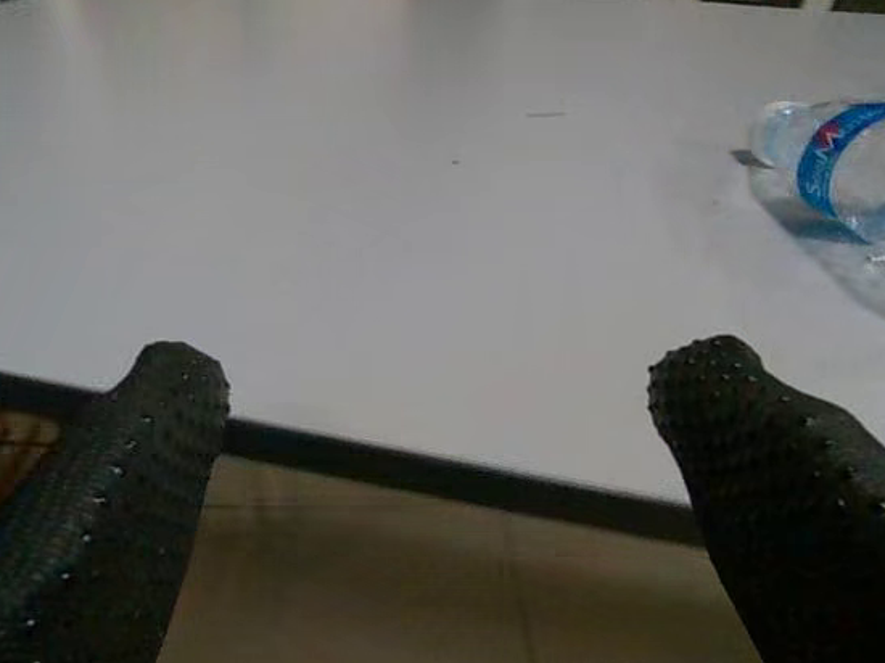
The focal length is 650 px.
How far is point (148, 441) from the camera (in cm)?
7.4
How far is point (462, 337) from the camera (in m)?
0.255
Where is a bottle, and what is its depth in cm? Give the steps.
Pixel: (843, 172)
Endpoints: (832, 102), (832, 218)
Span in the image = 218 - 102 = 116 px
Real span ≈ 5.8 cm
Depth = focal length · real span / span in the image = 650 · 5.8 / 116 = 32.5 cm
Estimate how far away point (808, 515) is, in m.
0.070
